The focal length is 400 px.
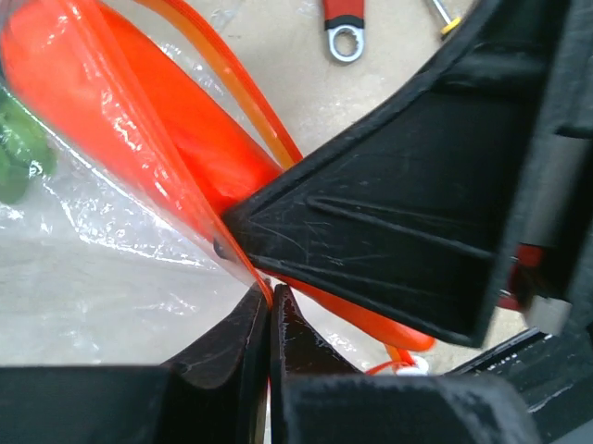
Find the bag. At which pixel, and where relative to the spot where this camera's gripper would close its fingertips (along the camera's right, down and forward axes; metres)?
(62, 268), offset (-0.173, 0.011, 0.159)

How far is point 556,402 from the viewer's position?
1.364ft

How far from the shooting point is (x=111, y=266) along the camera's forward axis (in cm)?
31.3

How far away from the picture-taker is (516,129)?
90 millimetres

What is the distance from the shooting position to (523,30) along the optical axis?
0.262 ft

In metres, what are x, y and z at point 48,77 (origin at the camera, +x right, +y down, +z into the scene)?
(-0.072, -0.042, 0.114)

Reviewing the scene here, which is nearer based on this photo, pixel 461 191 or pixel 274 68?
pixel 461 191

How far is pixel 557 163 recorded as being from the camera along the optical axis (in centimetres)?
9.0

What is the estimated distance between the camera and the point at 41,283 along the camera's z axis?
1.003 feet

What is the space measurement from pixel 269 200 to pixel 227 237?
0.019m

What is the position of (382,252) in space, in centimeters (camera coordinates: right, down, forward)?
(2.3, 0.8, 10.7)

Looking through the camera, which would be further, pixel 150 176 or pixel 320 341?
pixel 150 176

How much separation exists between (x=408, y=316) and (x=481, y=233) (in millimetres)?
27

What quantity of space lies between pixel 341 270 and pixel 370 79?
0.893ft

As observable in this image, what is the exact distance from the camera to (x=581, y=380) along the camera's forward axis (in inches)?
16.55

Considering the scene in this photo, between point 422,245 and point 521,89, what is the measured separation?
4.1 centimetres

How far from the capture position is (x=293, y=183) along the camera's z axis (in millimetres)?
111

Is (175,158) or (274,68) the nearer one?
(175,158)
